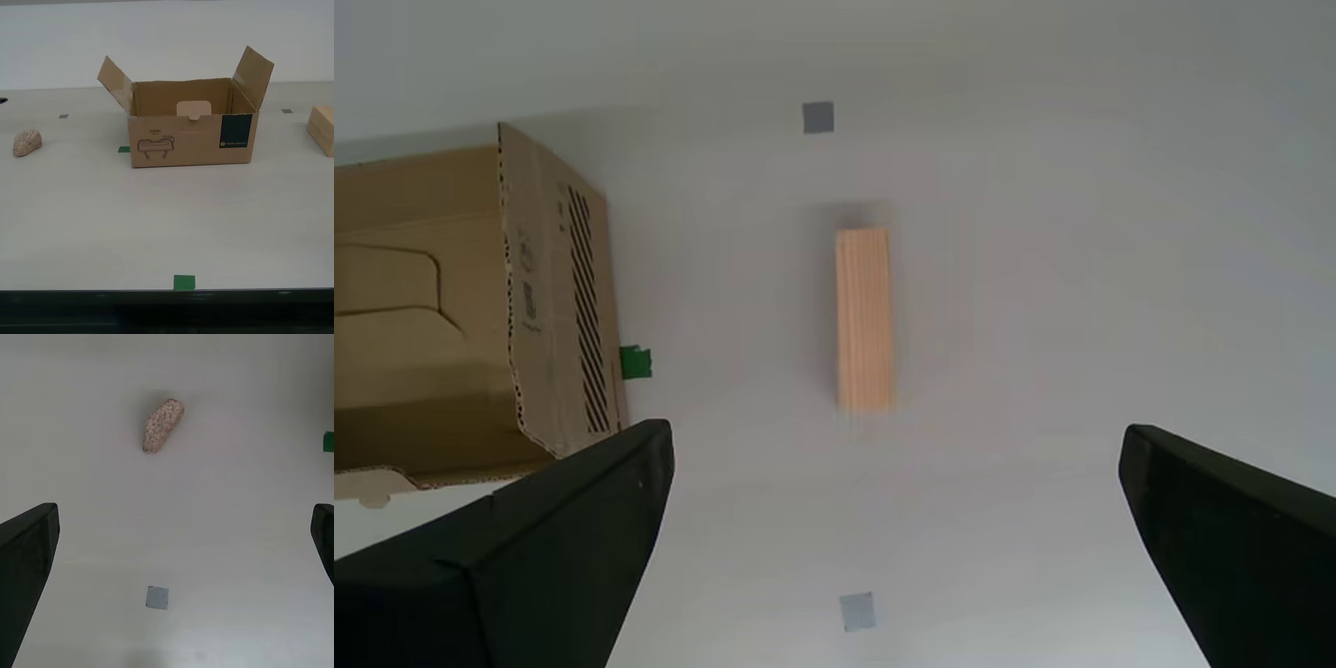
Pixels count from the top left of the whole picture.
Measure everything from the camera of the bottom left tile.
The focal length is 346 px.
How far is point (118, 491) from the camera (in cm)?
40.7
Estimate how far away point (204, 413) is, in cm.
41.6
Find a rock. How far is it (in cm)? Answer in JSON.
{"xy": [162, 424], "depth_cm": 38.3}
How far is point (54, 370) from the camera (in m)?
0.42
